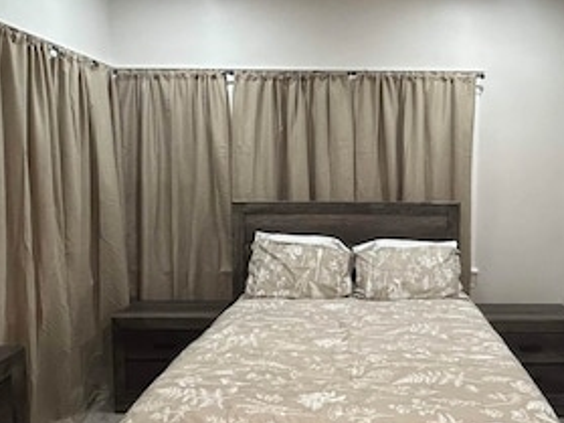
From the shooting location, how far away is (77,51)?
11.4ft

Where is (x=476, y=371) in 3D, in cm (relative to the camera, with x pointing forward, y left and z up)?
(189, -71, -57)

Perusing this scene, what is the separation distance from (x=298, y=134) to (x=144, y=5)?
4.47ft

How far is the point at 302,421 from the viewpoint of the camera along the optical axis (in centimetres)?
159

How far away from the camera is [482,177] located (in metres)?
3.67

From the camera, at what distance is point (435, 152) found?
3635 mm

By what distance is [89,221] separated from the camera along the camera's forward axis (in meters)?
3.56

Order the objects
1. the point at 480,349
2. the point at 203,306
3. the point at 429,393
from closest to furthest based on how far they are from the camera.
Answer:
the point at 429,393 → the point at 480,349 → the point at 203,306

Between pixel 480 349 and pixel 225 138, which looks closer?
pixel 480 349

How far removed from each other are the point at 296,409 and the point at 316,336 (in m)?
0.77

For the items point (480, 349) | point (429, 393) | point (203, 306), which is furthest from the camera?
point (203, 306)

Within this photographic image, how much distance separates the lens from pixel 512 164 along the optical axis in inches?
143

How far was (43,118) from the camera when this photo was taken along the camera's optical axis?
9.88ft

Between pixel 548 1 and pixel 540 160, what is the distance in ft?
3.60

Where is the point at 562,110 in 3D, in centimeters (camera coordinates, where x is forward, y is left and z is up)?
(355, -198, 71)

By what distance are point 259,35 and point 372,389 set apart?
2735 mm

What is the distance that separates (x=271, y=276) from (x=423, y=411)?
1.78m

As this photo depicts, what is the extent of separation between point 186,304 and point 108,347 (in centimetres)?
55

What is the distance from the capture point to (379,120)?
371 cm

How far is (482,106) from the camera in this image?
3632 millimetres

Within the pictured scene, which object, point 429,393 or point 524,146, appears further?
point 524,146

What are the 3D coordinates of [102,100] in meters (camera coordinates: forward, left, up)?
(3.65, 1.08, 0.70)

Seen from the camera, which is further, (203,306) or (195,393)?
(203,306)
